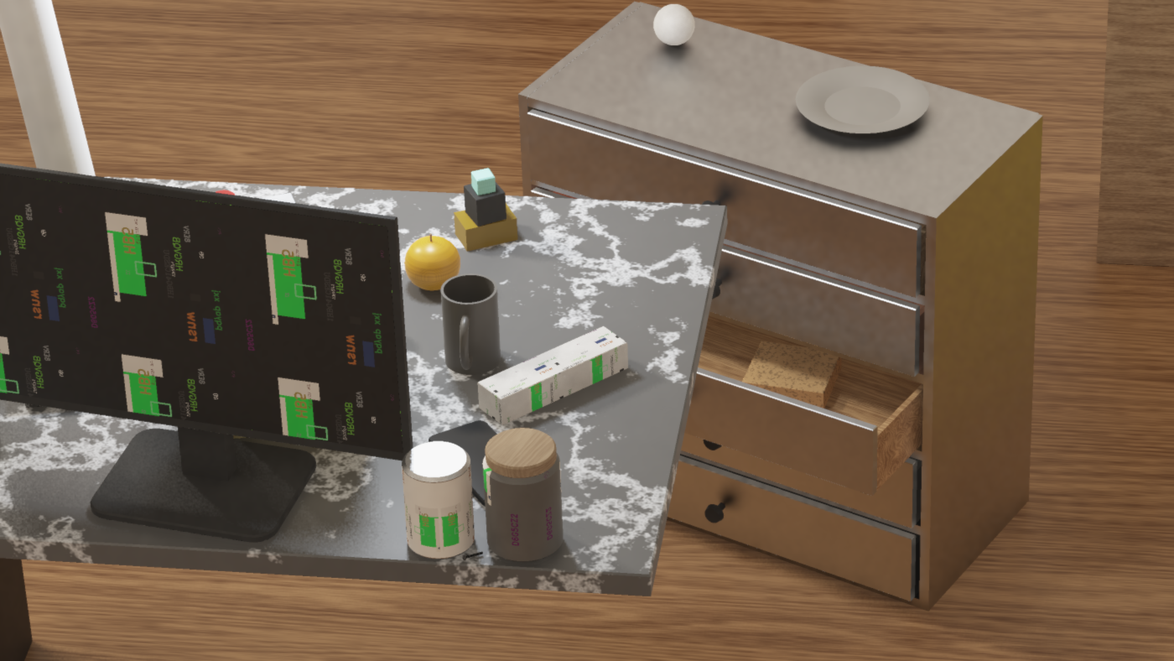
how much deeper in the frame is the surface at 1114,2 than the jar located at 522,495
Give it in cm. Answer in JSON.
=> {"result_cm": 166}
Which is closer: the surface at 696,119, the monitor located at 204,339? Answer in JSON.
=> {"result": "monitor located at 204,339"}
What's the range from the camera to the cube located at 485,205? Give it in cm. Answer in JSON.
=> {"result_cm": 483}
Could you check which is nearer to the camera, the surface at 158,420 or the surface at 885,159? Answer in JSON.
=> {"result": "surface at 158,420"}
